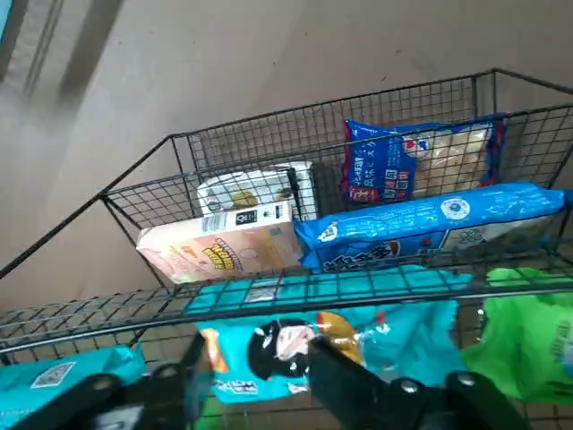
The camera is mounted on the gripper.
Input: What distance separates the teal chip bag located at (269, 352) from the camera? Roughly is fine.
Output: Looks like 5in.
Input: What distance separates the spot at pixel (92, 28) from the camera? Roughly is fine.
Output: Looks like 19in.
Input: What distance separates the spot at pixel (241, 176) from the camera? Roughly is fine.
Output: Looks like 19in.
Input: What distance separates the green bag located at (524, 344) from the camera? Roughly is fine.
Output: Looks like 5in.
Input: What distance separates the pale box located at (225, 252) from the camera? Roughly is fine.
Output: Looks like 14in.
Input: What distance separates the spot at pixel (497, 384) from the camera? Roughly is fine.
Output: Looks like 5in.
